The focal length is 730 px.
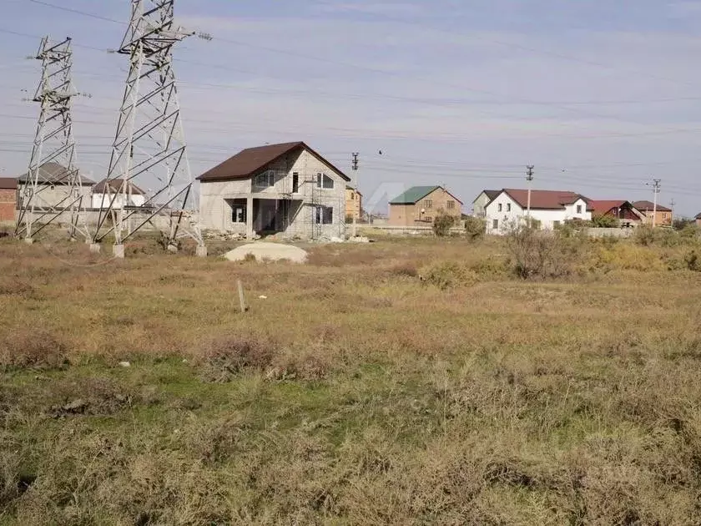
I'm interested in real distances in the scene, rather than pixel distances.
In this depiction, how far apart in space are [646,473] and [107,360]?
767cm

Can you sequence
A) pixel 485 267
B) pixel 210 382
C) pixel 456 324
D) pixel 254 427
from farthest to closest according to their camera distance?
1. pixel 485 267
2. pixel 456 324
3. pixel 210 382
4. pixel 254 427

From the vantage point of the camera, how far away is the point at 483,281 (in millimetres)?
24498

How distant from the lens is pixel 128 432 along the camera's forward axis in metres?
7.74

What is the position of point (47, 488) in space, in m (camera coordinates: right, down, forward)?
(-2.56, 1.90, 6.12)

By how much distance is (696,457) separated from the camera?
7.10 meters

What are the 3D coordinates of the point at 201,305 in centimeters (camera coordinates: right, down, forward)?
(-341, 97, 1672)

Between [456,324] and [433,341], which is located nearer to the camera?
[433,341]

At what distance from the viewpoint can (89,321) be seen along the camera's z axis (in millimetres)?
13471

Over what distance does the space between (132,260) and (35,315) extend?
518 inches

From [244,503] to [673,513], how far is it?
335 centimetres

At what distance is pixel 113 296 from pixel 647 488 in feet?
46.4

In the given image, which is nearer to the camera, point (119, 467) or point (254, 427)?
point (119, 467)

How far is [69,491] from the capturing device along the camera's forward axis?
6205mm

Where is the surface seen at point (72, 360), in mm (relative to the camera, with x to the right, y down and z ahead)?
(-4097, 1431, 10698)

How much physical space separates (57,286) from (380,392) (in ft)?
40.5

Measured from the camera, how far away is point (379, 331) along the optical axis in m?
13.8

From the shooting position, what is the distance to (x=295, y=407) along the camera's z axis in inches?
352

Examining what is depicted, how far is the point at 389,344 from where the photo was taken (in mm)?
12495

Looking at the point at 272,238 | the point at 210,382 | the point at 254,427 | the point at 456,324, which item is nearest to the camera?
the point at 254,427

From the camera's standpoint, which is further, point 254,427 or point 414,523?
point 254,427

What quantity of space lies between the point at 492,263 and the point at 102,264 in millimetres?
14049

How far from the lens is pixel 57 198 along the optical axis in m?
65.4
